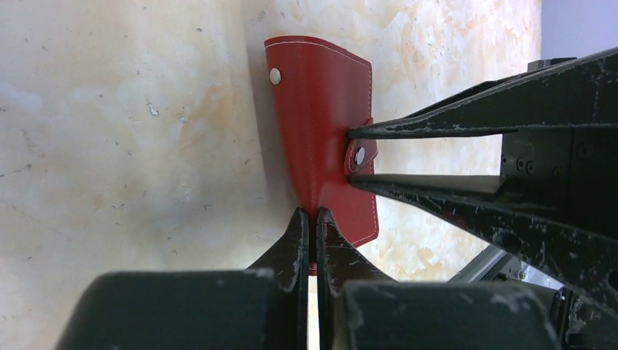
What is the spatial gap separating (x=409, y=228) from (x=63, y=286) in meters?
0.221

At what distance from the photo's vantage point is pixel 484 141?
35.4cm

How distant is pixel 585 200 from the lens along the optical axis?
0.110 metres

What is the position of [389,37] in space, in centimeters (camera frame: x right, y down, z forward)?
(5.4, -9.8, 22.3)

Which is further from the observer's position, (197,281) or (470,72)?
(470,72)

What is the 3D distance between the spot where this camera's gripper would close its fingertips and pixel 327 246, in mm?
52

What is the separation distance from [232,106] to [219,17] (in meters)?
0.039

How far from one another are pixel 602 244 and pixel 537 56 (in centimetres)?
51.6

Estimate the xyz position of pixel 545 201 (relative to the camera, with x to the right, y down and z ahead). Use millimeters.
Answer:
(89, 10, 121)

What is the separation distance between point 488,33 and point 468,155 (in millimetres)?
142

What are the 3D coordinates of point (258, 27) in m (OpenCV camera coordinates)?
(-0.027, -0.072, 0.152)

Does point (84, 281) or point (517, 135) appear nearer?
point (84, 281)

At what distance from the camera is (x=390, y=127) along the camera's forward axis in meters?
0.140

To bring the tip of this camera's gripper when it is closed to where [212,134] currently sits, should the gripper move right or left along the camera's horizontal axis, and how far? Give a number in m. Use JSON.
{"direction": "left", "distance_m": 0.045}

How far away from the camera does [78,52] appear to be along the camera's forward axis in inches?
4.16

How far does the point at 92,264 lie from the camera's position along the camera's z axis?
0.112 m

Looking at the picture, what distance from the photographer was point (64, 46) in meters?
0.103

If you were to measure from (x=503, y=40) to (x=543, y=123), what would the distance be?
352mm

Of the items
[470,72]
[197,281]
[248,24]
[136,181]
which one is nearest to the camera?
[197,281]

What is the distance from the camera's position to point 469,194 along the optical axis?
0.122 meters

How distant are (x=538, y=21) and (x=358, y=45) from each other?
0.447 m

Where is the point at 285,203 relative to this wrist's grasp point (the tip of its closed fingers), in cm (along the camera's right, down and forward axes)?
(-1.5, -0.4, 1.9)

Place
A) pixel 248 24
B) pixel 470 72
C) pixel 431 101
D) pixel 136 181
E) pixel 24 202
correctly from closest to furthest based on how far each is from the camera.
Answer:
1. pixel 24 202
2. pixel 136 181
3. pixel 248 24
4. pixel 431 101
5. pixel 470 72

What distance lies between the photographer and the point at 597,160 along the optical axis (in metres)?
0.105

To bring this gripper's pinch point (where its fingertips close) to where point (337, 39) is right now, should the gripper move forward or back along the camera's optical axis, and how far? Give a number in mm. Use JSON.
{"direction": "forward", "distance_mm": 39}

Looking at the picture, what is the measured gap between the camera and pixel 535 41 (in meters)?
0.469

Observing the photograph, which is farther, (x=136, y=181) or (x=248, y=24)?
(x=248, y=24)
